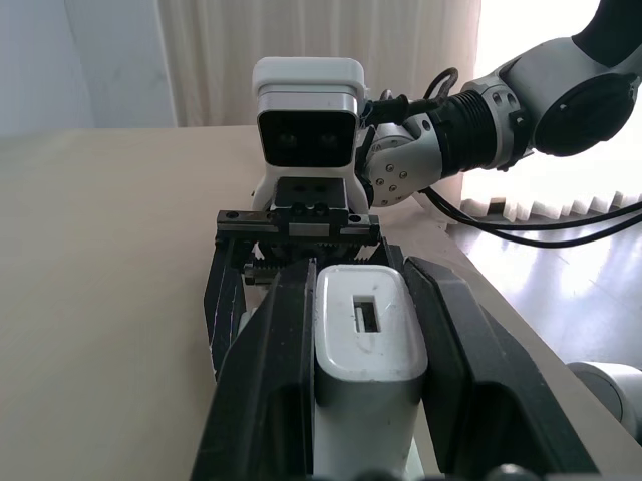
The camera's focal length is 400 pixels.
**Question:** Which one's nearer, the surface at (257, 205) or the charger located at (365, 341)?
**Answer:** The charger located at (365, 341) is nearer the lens.

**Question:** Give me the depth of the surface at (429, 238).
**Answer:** It's about 30.9 cm away.

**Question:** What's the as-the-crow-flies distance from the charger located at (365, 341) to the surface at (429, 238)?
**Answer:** approx 24.5 cm

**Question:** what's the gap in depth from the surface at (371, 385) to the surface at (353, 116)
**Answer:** Around 8.9 cm deeper.

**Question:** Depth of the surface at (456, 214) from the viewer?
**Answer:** I'd estimate 32.8 cm.

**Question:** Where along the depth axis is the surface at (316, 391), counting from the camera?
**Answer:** 7.5 cm from the camera.

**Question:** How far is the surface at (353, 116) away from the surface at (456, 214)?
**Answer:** approx 19.8 cm

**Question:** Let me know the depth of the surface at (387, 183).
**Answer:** 27.7 cm, roughly.

